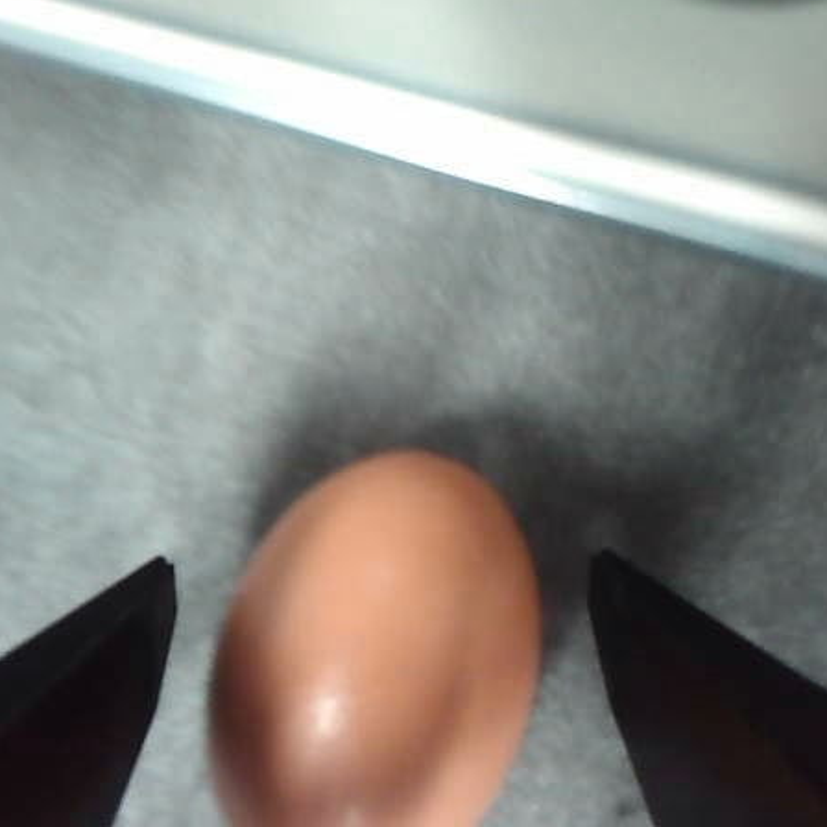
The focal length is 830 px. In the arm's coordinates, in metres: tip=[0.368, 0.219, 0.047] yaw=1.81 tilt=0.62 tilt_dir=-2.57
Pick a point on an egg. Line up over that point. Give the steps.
Egg: pixel (383, 643)
Going straight down, the gripper lands at: (386, 581)
Gap right in the image ~ 0.004 m
Gap up in the image ~ -0.007 m
Image right, in the arm's axes = (cos(yaw), sin(yaw)) = (cos(1.81), sin(1.81)) = (-0.237, 0.972)
Image up, in the arm's axes = (-sin(yaw), cos(yaw)) = (-0.972, -0.237)
Move = gap right * image right + gap up * image up = 0.004 * (-0.237, 0.972) + (-0.007) * (-0.972, -0.237) = (0.006, 0.006) m
Goal = tip + move = (0.368, 0.219) + (0.006, 0.006) = (0.374, 0.225) m
Length of the move = sqrt(0.006**2 + 0.006**2) = 0.008 m
Already lined up (within 0.02 m)? 0.008 < 0.02, so yes
